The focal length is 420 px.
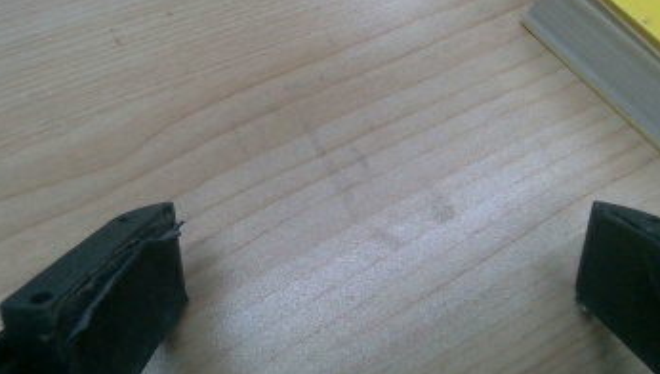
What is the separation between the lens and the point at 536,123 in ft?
0.385

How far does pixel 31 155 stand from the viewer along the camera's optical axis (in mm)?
117

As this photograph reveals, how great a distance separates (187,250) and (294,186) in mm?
31

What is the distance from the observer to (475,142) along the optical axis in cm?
11.5

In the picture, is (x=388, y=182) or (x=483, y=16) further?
(x=483, y=16)

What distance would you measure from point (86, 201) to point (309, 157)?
0.060 m

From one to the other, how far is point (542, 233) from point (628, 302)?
3.1 cm

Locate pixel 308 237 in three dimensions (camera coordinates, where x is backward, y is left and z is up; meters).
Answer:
(-0.104, 0.005, -0.013)

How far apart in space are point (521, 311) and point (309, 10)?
0.366 ft

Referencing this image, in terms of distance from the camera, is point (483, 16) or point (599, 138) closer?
point (599, 138)

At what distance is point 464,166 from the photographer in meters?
0.112

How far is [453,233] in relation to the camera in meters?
0.103

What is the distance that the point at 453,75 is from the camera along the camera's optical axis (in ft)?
0.413

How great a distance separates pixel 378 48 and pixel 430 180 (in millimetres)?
48

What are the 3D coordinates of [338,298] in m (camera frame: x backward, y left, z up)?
(-0.097, -0.002, -0.026)

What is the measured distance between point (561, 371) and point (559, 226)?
35mm

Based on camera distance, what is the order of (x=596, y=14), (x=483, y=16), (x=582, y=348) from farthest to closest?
1. (x=483, y=16)
2. (x=596, y=14)
3. (x=582, y=348)

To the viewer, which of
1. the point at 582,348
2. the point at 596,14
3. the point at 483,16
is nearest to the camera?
the point at 582,348

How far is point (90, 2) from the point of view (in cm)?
14.4

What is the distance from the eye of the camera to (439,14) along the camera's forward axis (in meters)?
0.138

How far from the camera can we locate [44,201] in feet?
0.362

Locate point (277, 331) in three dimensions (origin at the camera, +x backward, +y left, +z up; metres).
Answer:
(-0.094, 0.012, -0.033)

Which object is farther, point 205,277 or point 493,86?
point 493,86
